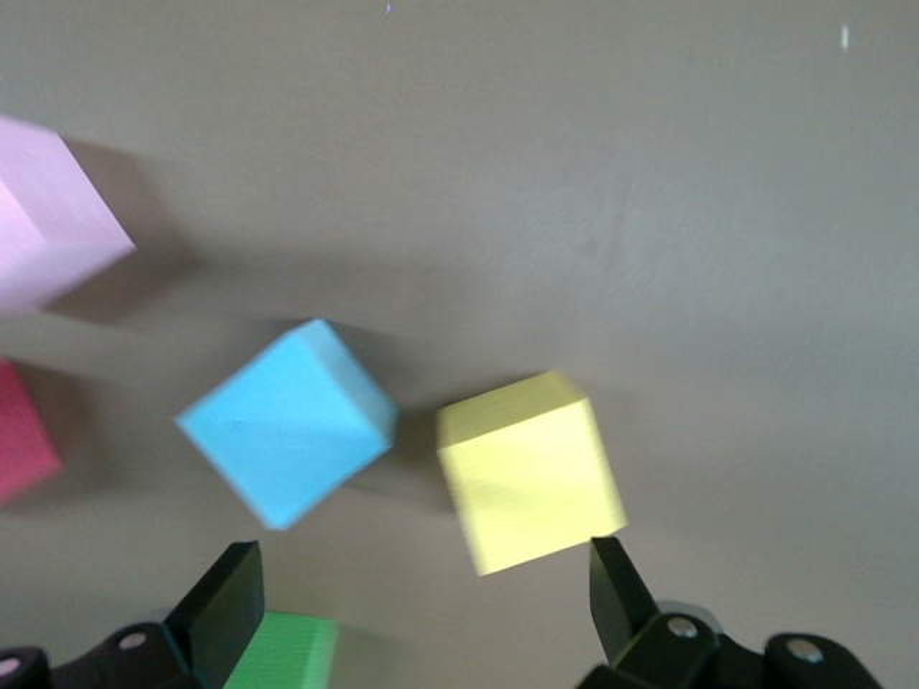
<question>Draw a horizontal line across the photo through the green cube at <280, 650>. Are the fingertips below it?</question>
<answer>No.</answer>
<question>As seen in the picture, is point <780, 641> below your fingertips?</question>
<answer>Yes.</answer>
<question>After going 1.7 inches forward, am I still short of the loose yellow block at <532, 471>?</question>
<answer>Yes.</answer>
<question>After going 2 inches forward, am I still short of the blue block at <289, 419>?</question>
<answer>Yes.</answer>
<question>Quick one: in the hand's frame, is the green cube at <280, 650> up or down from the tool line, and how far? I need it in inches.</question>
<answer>4.1 inches down.</answer>
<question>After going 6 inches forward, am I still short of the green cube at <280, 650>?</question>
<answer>No.</answer>
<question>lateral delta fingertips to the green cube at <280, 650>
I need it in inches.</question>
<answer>3.1 inches to the left.</answer>
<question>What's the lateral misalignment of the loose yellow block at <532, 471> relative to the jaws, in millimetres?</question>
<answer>40 millimetres to the right.</answer>
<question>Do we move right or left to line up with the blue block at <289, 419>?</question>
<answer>Left.</answer>
